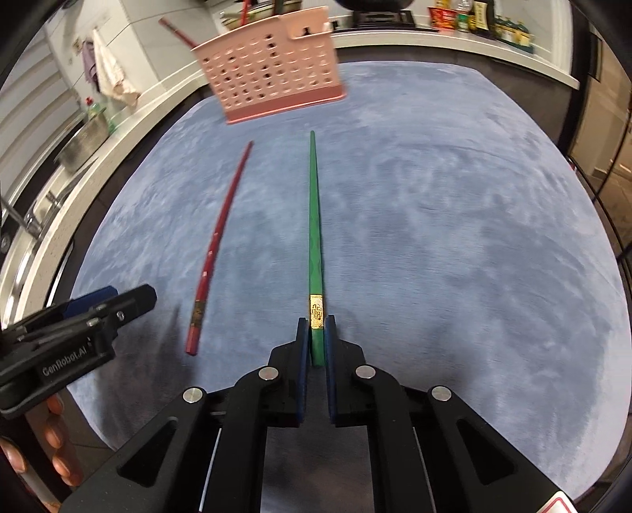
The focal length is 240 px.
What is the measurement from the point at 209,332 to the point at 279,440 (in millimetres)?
85

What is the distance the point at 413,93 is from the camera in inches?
10.21

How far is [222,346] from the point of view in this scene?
0.14 meters

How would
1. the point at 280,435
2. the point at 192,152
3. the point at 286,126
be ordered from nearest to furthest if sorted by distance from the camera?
the point at 280,435 → the point at 286,126 → the point at 192,152

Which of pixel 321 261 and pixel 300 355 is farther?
pixel 321 261

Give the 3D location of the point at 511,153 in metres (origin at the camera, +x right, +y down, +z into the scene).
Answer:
(0.199, -0.116, 0.172)

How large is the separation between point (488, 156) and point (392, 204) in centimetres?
12.5

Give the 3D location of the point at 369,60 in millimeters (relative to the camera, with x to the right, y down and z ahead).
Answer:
(143, -572, 491)

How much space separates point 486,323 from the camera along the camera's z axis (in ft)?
0.37

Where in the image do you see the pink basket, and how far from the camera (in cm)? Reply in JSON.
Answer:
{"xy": [273, 66], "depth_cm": 23.4}

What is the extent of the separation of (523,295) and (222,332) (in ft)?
0.65

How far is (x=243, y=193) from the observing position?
0.703 feet

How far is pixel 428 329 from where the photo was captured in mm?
122

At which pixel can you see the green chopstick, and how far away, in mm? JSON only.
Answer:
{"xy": [315, 220], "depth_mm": 172}

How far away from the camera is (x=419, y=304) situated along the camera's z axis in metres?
0.13

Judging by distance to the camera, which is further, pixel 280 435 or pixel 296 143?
pixel 296 143

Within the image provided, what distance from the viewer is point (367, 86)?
29.2cm

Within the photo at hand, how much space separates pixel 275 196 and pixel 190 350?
14.0 centimetres

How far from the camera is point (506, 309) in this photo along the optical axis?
0.11m
